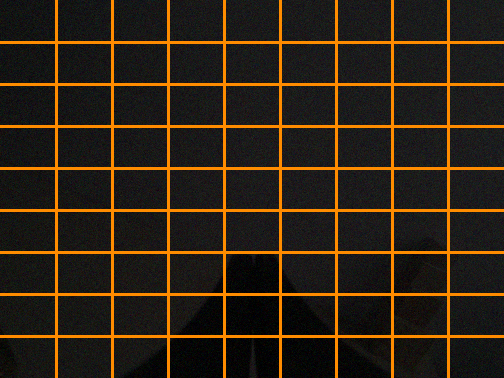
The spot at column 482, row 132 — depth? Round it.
62 centimeters
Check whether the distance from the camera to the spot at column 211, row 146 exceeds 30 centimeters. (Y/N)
Y
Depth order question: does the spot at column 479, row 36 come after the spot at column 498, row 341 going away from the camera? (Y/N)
N
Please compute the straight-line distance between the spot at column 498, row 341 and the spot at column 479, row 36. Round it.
54 centimeters
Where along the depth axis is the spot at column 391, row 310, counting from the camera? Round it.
68 centimeters
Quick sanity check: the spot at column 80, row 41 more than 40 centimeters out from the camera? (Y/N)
Y
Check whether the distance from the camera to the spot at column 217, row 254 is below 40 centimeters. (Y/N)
N
